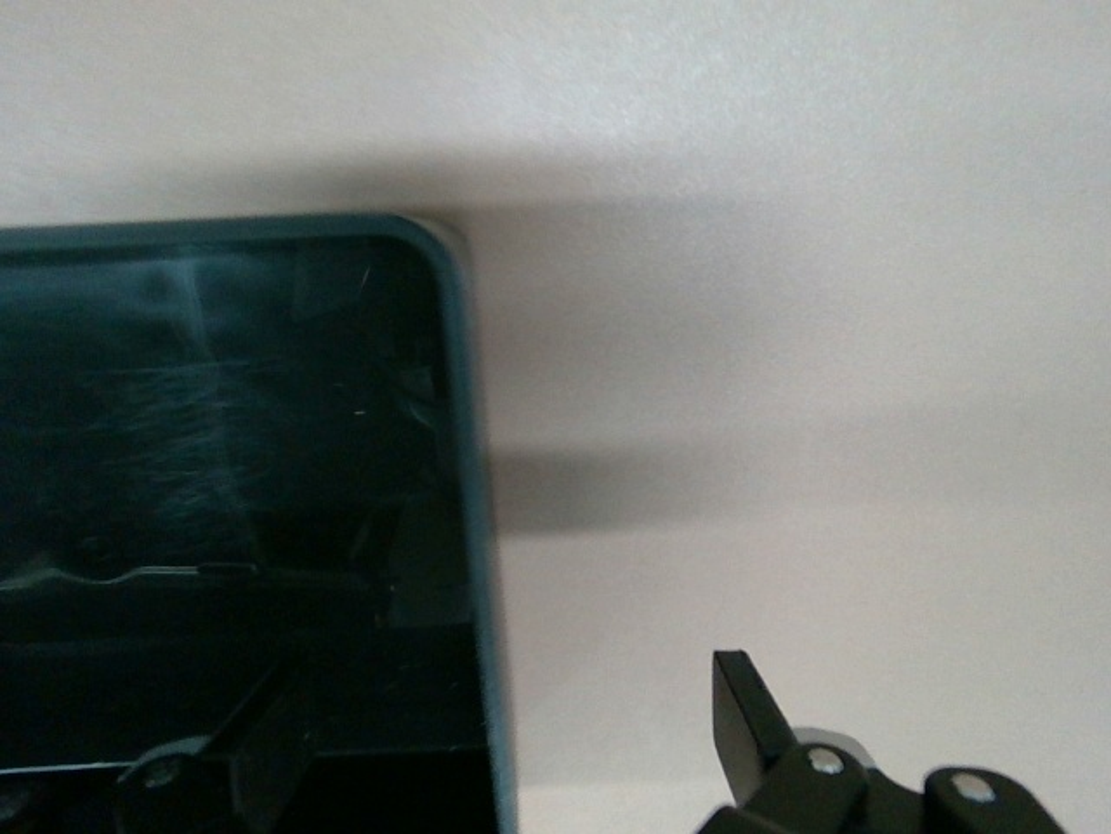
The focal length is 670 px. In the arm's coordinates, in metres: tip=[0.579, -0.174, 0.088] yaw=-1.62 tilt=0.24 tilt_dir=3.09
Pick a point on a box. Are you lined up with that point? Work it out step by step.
Box: at (466, 523)
Going straight down, the gripper lands at: (527, 497)
Error right in the image ≈ -0.023 m
Error up in the image ≈ -0.007 m
Image right, in the arm's axes = (cos(yaw), sin(yaw)) = (cos(-1.62), sin(-1.62)) = (-0.049, -0.999)
Image up, in the arm's axes = (-sin(yaw), cos(yaw)) = (0.999, -0.049)
Move = error right * image right + error up * image up = -0.023 * (-0.049, -0.999) + (-0.007) * (0.999, -0.049) = (-0.006, 0.023) m
Target = tip + move = (0.579, -0.174) + (-0.006, 0.023) = (0.573, -0.151) m
Length of the move = sqrt((-0.006)^2 + 0.023^2) = 0.024 m
Lined up (within 0.02 m)? 0.024 >= 0.02, so no
